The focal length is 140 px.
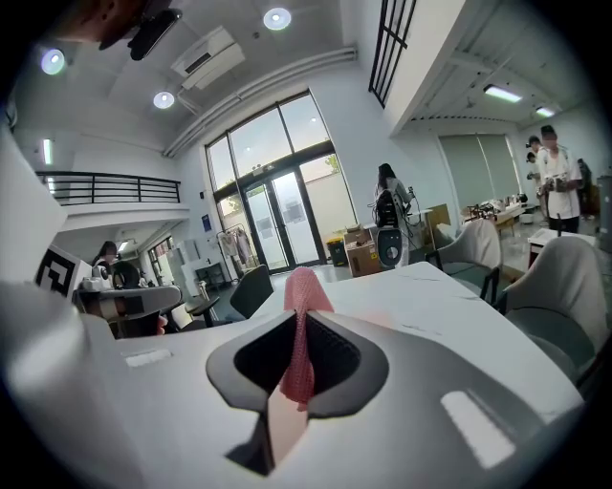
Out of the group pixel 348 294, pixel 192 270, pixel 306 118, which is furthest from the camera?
pixel 192 270

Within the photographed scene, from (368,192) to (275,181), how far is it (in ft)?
6.582

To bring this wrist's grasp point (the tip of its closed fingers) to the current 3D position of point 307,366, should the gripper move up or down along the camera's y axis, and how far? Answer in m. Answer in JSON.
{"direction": "down", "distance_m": 0.038}

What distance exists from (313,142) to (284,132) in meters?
0.753

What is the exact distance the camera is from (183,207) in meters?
3.409

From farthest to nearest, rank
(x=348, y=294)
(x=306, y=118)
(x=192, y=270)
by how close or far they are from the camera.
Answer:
(x=192, y=270)
(x=306, y=118)
(x=348, y=294)

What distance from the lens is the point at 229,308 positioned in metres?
2.238

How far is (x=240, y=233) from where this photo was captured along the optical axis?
3041 mm

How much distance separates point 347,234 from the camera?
2.448 metres

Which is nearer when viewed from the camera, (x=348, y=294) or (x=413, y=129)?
(x=348, y=294)

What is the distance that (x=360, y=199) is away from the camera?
8.343 ft

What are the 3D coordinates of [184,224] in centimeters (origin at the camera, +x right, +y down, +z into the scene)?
(-367.7, -49.0, 370.3)

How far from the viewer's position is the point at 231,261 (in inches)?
143.79

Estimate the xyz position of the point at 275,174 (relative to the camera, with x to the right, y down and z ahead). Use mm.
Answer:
(-636, -1499, 3070)

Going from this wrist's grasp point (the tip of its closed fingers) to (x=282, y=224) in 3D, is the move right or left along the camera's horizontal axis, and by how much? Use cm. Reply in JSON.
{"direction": "left", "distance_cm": 48.3}

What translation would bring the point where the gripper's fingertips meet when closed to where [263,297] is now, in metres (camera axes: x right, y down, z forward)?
(-0.321, 0.403, 0.998)

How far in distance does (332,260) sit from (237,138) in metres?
3.820

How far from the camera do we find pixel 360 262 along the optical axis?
207.6 cm

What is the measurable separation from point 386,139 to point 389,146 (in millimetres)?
144

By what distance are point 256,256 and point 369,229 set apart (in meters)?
2.598

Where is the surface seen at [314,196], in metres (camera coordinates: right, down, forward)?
(0.209, -0.948, 3.001)

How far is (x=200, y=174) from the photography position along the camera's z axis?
10.660ft

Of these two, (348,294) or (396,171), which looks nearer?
(348,294)

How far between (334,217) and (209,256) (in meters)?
3.412

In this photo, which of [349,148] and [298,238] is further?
[298,238]

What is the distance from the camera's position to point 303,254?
327.6 centimetres

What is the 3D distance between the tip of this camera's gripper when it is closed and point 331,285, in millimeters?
489
